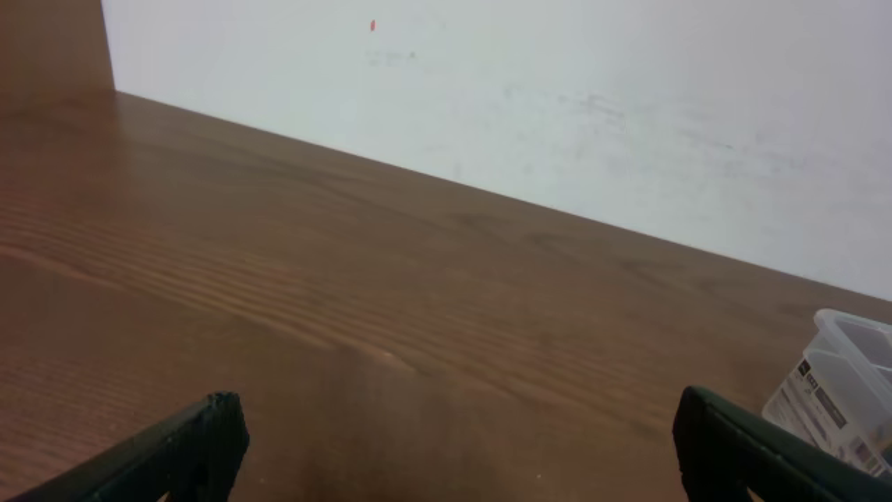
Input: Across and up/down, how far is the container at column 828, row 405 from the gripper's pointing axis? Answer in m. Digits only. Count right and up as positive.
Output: [+0.25, -0.15]
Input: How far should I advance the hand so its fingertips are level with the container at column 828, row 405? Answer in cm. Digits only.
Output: 15
